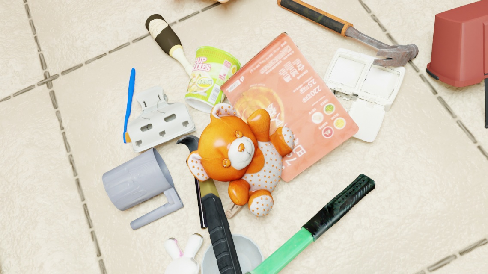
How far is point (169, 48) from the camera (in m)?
0.834
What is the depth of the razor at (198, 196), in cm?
73.2
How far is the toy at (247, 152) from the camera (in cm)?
63.4
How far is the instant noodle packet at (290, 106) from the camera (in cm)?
71.6
